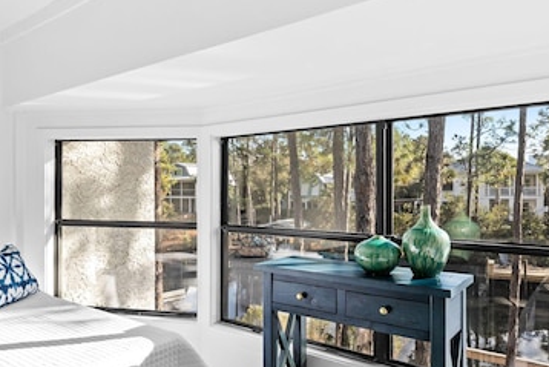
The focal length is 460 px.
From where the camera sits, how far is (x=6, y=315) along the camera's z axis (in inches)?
98.2

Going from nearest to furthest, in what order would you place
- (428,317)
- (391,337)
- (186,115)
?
1. (428,317)
2. (391,337)
3. (186,115)

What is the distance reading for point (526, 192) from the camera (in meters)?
2.08

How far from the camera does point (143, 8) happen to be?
2.22 meters

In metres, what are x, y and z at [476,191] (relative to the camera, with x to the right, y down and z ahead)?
(1.01, 0.04, 2.23)

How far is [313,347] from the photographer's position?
9.03 ft

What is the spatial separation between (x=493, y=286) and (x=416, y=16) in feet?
4.45

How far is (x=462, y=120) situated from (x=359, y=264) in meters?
0.89

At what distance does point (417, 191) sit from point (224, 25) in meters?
1.32

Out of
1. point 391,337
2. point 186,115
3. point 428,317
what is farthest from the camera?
point 186,115

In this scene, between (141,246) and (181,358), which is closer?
(181,358)

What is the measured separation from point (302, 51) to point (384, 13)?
0.50 metres

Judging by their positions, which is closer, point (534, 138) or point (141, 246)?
point (534, 138)

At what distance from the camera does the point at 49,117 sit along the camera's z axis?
3.53 m

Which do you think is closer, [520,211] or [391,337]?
[520,211]

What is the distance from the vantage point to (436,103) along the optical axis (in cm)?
226

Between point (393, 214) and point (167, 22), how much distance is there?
4.93 feet

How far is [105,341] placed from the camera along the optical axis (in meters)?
2.09

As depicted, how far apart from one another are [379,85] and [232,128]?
1127 mm

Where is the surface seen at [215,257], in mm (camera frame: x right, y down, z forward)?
(-425, 539, 3315)

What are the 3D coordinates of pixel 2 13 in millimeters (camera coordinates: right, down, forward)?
(-1722, -1076, 2992)

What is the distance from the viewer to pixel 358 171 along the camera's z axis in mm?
2645

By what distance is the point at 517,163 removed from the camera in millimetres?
2114
